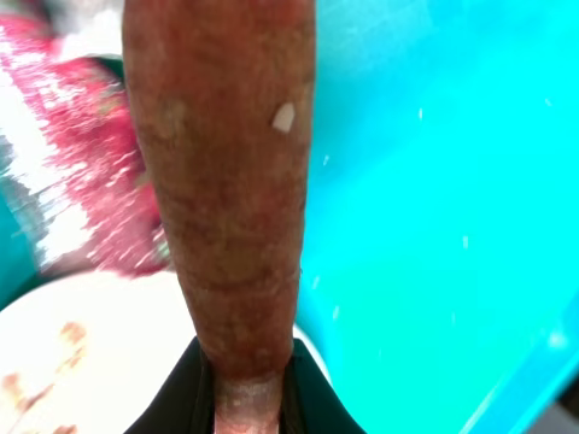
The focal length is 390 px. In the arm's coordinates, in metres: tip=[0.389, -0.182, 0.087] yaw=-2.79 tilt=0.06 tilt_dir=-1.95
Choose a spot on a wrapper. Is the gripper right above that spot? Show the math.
Wrapper: at (44, 104)
Where the gripper would land: (243, 356)
Offset right in the image ≈ -0.063 m
Offset up in the image ≈ 0.051 m
Image right, in the arm's axes = (cos(yaw), sin(yaw)) = (cos(-2.79), sin(-2.79)) = (-0.939, -0.344)
Image up, in the arm's axes = (-sin(yaw), cos(yaw)) = (0.344, -0.939)
Move = offset right × image right + offset up × image up = -0.063 × (-0.939, -0.344) + 0.051 × (0.344, -0.939) = (0.077, -0.026) m
New position = tip + move = (0.389, -0.182) + (0.077, -0.026) = (0.466, -0.208) m
Distance to move = √(0.077² + (-0.026)²) = 0.081 m
Lined up (within 0.02 m)? 0.081 ≥ 0.02, so no
